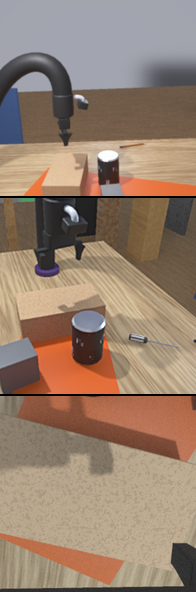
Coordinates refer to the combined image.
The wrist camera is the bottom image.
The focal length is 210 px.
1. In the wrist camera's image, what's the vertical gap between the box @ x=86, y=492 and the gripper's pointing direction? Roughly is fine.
up 1cm
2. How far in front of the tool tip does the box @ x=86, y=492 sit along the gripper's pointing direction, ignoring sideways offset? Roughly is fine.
10cm
